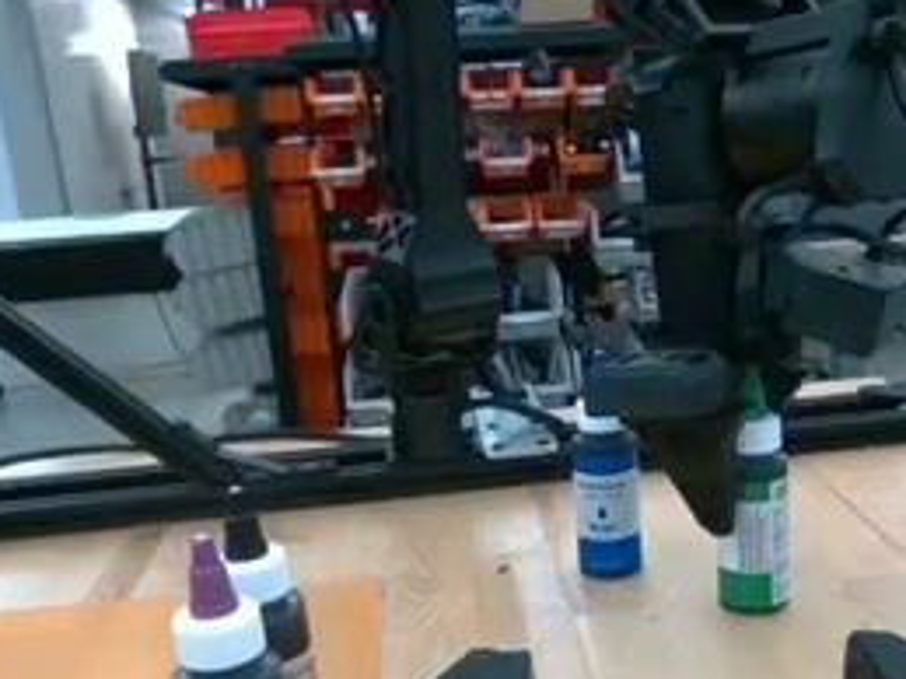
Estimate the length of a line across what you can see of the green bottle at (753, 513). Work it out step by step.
Actual span ≈ 11.4 cm
Opposite edges: (753, 376), (753, 610)
Span in the image = 610 - 376 = 234 px
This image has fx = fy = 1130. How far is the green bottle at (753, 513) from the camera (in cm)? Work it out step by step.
Distance = focal length × actual span / span in the image = 1130 × 11.4 / 234 = 55.1 cm
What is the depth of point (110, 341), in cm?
359.4
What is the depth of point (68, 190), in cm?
449.5
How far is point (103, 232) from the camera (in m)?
3.560
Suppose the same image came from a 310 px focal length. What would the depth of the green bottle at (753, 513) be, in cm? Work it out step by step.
Distance = focal length × actual span / span in the image = 310 × 11.4 / 234 = 15.1 cm
